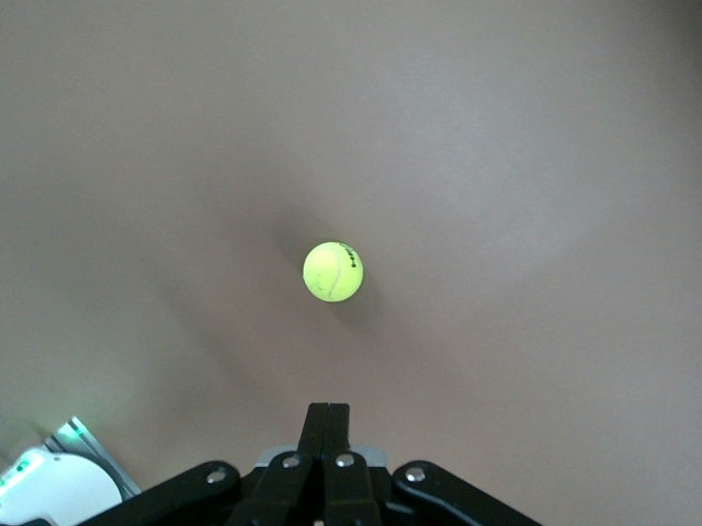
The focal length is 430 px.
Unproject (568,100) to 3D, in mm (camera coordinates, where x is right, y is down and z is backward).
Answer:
(231, -181, -454)

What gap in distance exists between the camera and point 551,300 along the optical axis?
49.9 cm

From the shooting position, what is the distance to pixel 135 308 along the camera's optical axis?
1.800ft

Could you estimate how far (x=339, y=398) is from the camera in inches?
21.49

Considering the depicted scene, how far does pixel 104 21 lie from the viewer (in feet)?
1.59

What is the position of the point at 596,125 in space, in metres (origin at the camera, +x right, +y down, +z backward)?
(0.262, -0.154, -0.457)

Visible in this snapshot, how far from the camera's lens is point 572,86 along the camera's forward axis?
451 mm

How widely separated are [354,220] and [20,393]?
52.0cm

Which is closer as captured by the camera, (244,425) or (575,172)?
(575,172)

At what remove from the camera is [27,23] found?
490 mm

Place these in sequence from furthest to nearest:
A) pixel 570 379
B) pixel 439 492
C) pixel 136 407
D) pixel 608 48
pixel 136 407, pixel 570 379, pixel 608 48, pixel 439 492

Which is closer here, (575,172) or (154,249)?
(575,172)

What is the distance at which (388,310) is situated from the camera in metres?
0.52

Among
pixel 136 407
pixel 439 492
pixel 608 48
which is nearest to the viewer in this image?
pixel 439 492

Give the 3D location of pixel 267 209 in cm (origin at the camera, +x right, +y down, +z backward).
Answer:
(-10.5, -6.9, -51.0)

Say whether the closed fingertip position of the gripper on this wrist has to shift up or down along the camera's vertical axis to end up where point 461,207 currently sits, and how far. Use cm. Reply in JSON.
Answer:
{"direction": "up", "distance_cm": 13.1}

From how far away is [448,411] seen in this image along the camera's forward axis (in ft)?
1.77

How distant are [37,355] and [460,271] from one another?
0.57 m

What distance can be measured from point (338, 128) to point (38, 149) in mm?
372

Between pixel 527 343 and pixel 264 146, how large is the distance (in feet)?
1.28

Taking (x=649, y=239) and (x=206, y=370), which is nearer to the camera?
(x=649, y=239)

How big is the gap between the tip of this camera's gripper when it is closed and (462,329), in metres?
0.38

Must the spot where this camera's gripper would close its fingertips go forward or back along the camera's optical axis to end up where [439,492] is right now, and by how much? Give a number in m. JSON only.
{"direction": "back", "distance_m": 0.063}

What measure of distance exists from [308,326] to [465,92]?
32.8cm

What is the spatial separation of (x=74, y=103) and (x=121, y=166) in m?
0.09

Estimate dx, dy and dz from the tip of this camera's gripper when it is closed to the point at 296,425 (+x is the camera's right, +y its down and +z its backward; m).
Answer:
(-0.066, 0.146, -0.393)

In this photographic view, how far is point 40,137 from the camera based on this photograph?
51.5 centimetres
